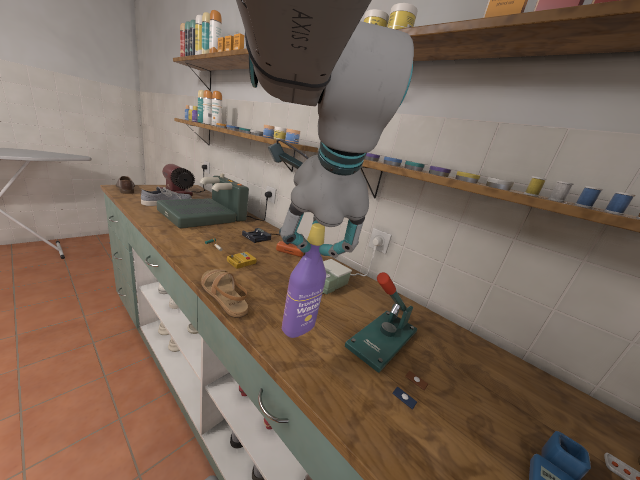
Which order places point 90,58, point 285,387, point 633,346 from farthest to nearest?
point 90,58
point 633,346
point 285,387

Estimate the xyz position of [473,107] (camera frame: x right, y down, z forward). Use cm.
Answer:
(45.9, -39.6, 75.9)

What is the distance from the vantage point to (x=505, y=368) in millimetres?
721

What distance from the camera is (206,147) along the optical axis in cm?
186.9

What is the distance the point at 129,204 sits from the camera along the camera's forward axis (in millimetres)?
1377

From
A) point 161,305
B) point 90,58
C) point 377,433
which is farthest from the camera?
point 90,58

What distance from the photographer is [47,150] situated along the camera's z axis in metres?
2.29

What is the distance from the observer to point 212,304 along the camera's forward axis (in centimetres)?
75.1

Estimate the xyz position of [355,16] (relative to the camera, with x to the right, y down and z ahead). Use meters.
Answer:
(0.014, -0.087, 0.099)

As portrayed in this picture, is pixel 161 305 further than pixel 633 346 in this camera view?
Yes

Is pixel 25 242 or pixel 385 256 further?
pixel 25 242

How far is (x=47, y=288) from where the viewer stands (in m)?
1.91

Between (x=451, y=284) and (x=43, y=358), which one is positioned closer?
(x=451, y=284)

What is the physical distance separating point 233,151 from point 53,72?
6.480 feet

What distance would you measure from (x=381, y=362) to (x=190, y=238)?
3.067ft

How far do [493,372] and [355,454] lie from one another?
483mm

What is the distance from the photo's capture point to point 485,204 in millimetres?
775

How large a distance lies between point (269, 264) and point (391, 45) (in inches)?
35.57

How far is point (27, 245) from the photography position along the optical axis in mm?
2370

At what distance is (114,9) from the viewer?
7.474 feet

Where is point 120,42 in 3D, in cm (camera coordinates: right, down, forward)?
(-187.2, -185.3, 238.1)

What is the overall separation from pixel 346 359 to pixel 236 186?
1064mm

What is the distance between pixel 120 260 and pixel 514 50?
2.10m
